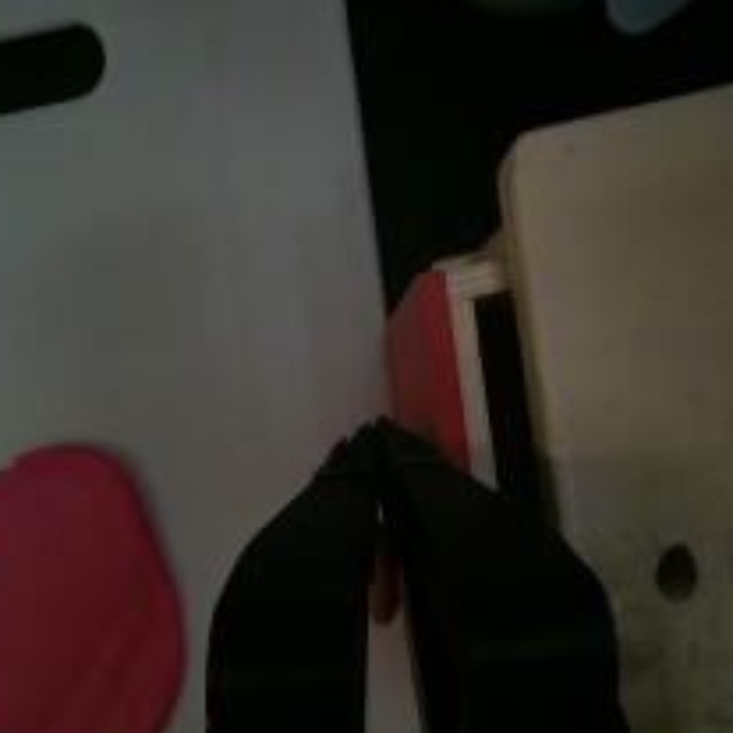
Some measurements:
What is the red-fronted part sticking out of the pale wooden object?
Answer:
It looks like a small wooden drawer that is partly open.
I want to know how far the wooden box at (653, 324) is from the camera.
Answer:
114 mm.
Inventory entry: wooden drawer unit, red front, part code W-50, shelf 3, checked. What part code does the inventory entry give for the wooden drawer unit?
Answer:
W-50
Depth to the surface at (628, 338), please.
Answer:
114 mm.
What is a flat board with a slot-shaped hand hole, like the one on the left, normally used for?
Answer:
It is normally used as a surface for cutting food.
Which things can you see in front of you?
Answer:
A white board, a pinkish-red item, a wooden box with a red-fronted drawer, and black gripper fingers
